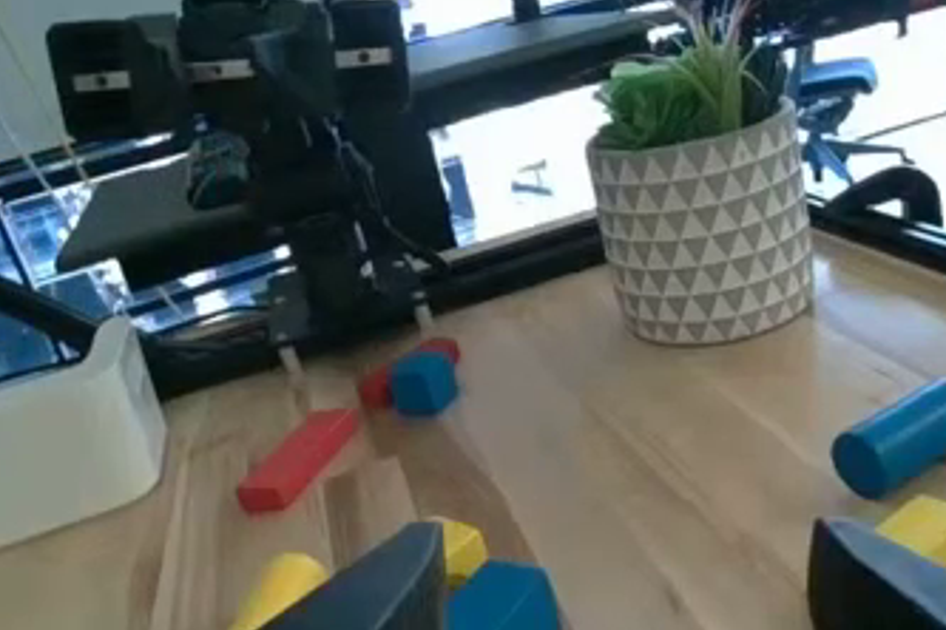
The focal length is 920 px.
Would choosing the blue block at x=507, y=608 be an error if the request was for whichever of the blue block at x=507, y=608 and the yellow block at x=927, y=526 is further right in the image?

yes

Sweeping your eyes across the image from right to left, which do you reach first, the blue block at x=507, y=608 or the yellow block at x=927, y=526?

the yellow block

